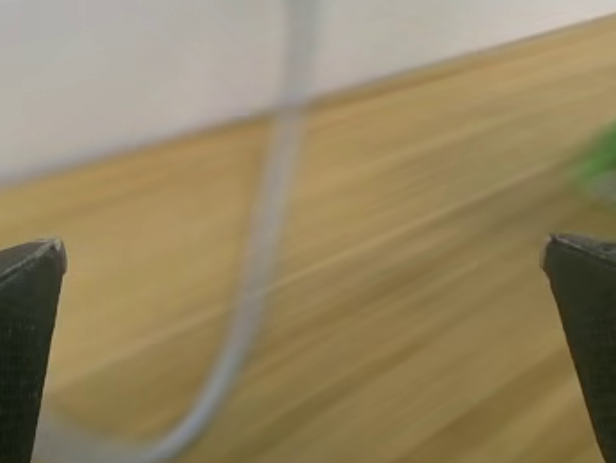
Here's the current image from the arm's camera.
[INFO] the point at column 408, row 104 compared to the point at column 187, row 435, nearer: The point at column 187, row 435
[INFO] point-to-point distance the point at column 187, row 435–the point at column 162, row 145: 14.7 cm
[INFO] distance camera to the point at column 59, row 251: 10.2 cm
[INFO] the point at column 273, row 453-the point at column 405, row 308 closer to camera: The point at column 273, row 453
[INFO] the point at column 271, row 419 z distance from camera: 23.9 cm
